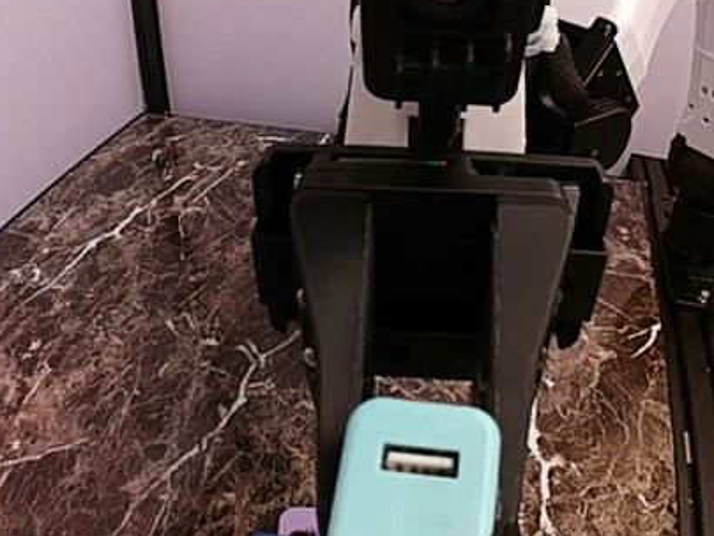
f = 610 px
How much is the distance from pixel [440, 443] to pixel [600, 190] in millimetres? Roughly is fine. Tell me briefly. Roughly 98 millimetres in a straight line.
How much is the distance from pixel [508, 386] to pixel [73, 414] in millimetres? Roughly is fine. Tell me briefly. Roughly 413 millimetres in a straight line.
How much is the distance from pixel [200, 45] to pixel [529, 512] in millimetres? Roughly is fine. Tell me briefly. Roughly 790 millimetres in a straight line.
